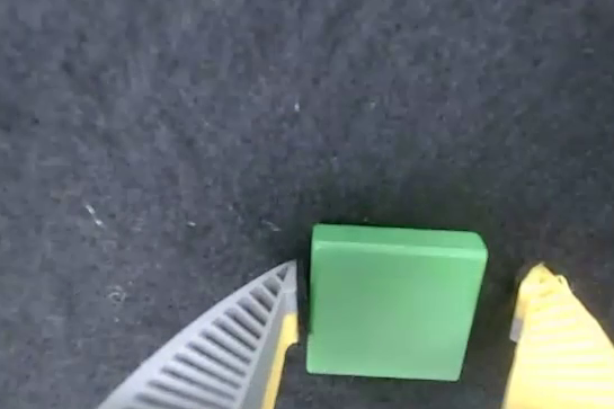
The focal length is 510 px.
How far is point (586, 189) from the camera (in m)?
0.113
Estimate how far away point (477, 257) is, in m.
0.109
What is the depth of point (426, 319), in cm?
11.6
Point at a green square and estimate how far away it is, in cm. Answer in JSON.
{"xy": [394, 291], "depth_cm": 11.3}
